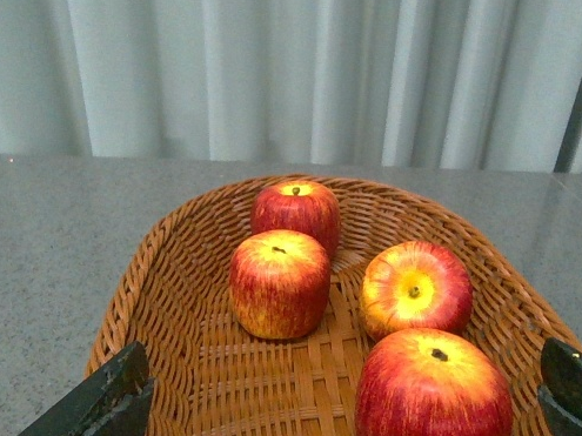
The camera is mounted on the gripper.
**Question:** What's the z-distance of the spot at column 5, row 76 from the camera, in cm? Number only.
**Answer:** 63.0

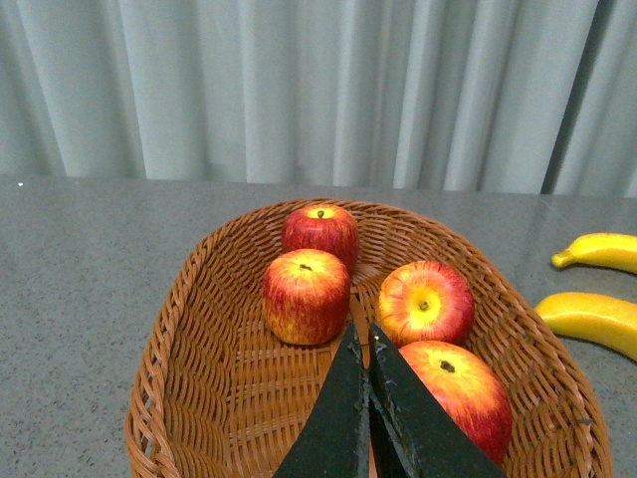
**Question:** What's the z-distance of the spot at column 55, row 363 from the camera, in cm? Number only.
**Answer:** 29.8

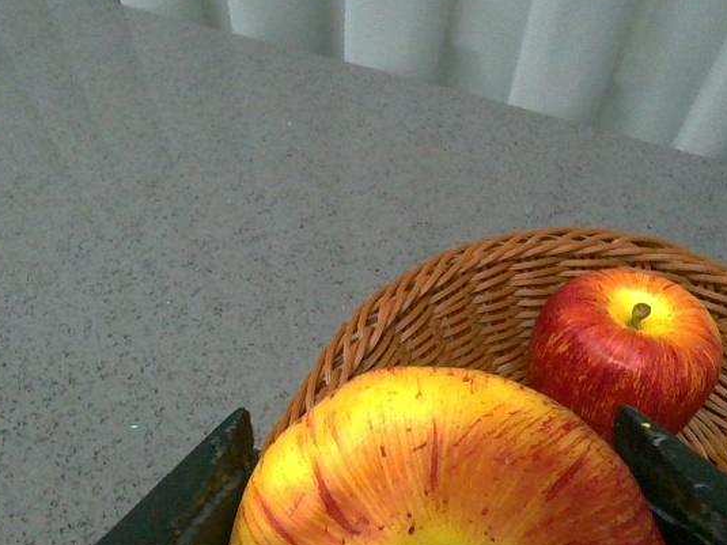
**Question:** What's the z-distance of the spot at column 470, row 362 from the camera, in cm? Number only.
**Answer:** 25.8

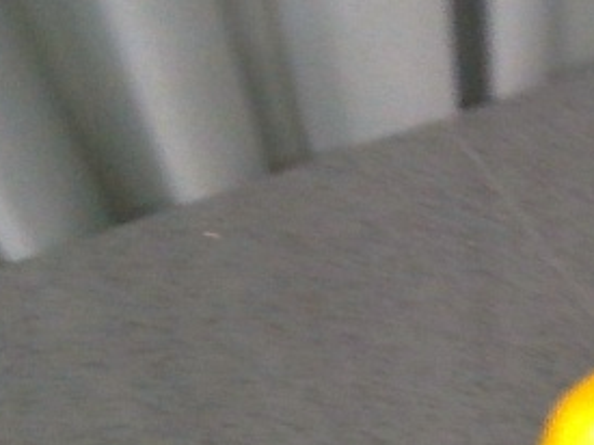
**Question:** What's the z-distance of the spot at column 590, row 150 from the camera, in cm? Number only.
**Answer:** 43.8

